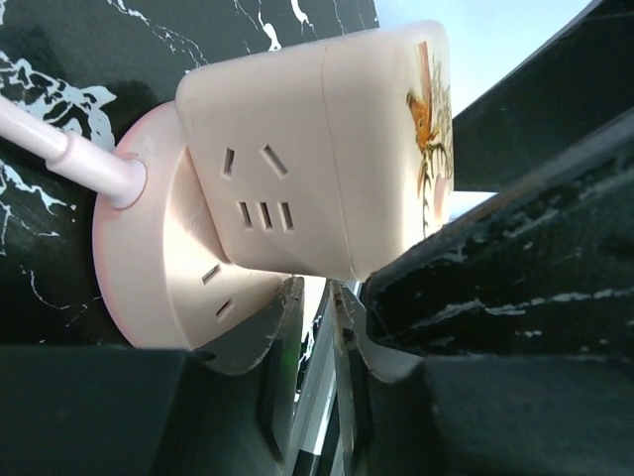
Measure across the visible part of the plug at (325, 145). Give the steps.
True size: about 5.3 cm
Edge pixels: (305, 45), (354, 279)
Size in pixels = sqrt((354 - 305)^2 + (279 - 45)^2) = 239 px
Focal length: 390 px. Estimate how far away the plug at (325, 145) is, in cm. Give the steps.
Depth = focal length * true size / size in pixels = 390 * 5.3 / 239 = 8.6 cm
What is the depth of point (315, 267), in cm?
9.8
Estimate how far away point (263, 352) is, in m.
0.079
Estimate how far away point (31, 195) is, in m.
0.095
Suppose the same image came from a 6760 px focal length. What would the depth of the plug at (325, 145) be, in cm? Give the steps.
Depth = focal length * true size / size in pixels = 6760 * 5.3 / 239 = 149.9 cm
